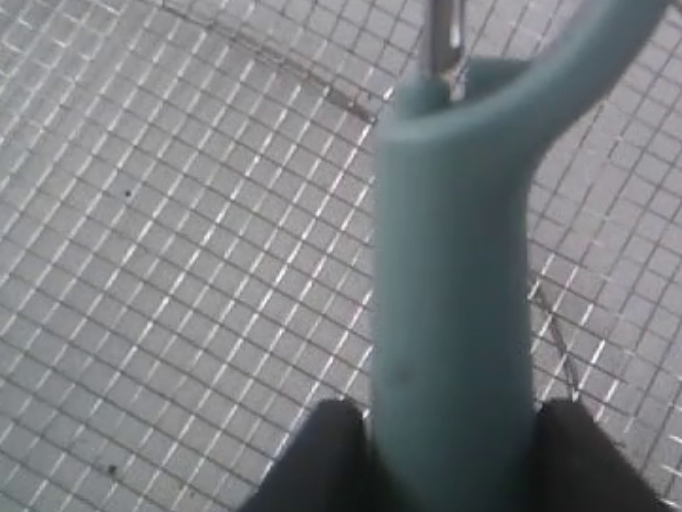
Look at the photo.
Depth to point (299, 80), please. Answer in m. ~0.223 m
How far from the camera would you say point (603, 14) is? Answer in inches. ~3.9 in
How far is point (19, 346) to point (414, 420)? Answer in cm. ~13.5 cm
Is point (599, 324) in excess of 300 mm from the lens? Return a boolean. false
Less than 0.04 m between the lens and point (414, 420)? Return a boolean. false
